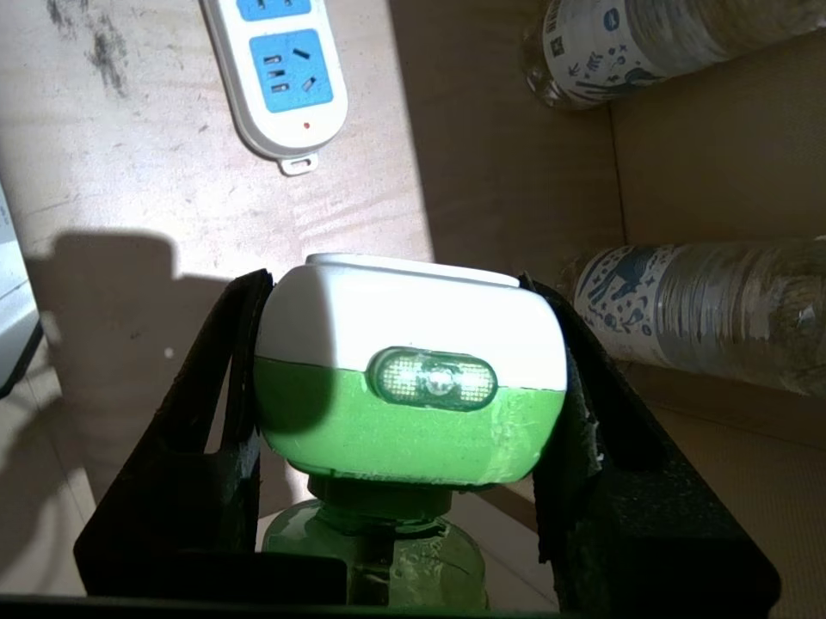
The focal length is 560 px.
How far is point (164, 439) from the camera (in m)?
0.07
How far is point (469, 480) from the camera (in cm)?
7.9
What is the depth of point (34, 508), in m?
0.96
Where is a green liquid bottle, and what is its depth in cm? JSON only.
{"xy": [372, 523], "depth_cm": 8.2}
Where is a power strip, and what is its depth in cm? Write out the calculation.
Location: (272, 33)
Opposite edges: (227, 94), (338, 62)
Span in the image = √((338 − 227)² + (94 − 62)²) = 116 px
Physical span ≈ 5.5 cm
Distance = focal length × physical span / span in the image = 560 × 5.5 / 116 = 26.6 cm
